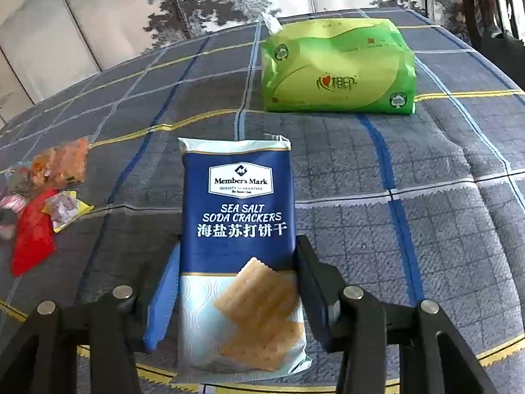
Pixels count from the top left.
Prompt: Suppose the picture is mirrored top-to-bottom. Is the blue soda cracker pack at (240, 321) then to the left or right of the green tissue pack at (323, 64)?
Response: Left

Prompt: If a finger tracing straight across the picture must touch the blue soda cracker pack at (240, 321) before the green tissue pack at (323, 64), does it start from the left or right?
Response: Left

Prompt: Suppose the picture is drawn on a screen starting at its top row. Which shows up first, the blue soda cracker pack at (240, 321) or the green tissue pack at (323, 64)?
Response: The green tissue pack

